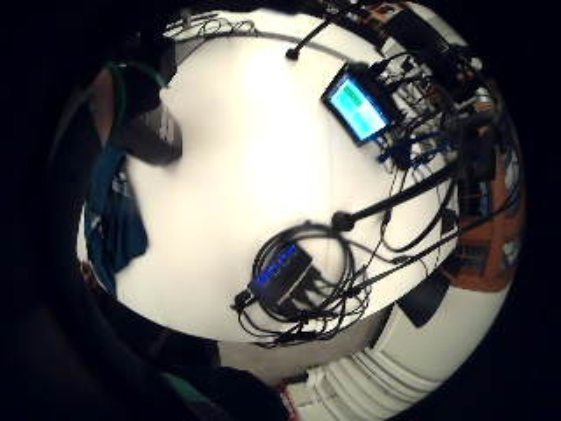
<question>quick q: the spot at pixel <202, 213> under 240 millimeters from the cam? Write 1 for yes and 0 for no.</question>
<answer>1</answer>
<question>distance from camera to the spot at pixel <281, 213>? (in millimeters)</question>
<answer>approximately 188 millimeters</answer>
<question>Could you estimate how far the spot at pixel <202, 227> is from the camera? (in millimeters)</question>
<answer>approximately 167 millimeters</answer>
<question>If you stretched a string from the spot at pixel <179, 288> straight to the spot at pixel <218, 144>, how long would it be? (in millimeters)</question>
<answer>approximately 248 millimeters</answer>
